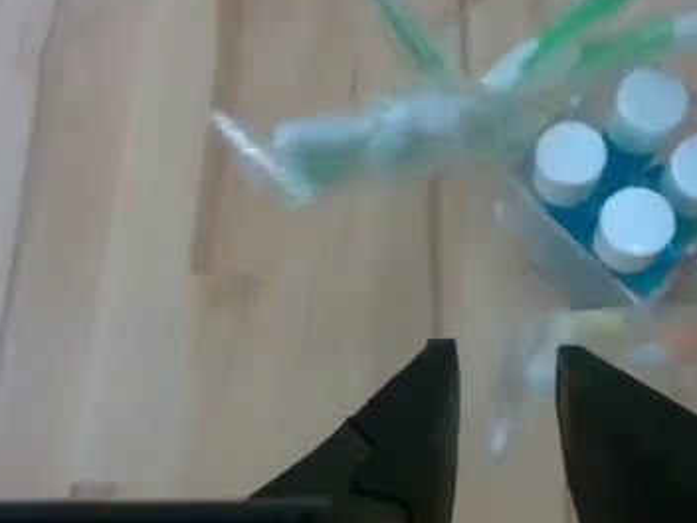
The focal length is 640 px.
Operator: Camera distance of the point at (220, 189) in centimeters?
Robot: Roughly 32.9 cm
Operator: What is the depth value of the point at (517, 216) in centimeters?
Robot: Roughly 29.0 cm
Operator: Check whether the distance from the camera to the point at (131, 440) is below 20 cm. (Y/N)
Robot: N
